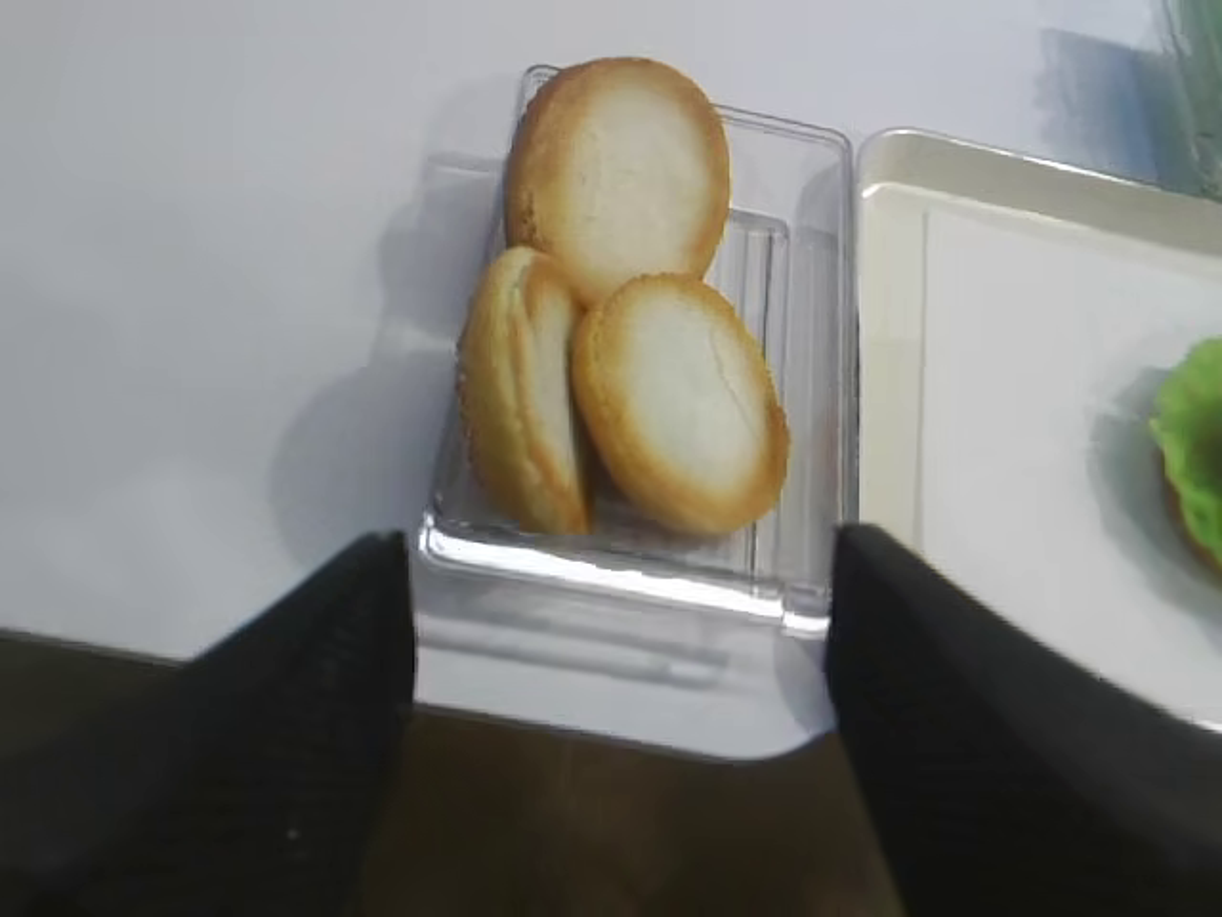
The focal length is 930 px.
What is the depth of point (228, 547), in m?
0.31
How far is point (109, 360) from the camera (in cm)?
33.3
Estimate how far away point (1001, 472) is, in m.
0.38
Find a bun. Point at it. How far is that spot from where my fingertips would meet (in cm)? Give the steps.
Where the fingertips would meet: at (621, 630), depth ≈ 12.1 cm
Bun: at (673, 383), depth ≈ 31.7 cm
Forward = object depth − fingertip depth = 31.7 − 12.1 = 19.6 cm
Right of the fingertips ≈ 1.9 cm
Down from the fingertips ≈ -3.9 cm
Distance = √(forward² + right² + down²) = √(19.6² + 1.9² + (-3.9)²) = 20.1 cm
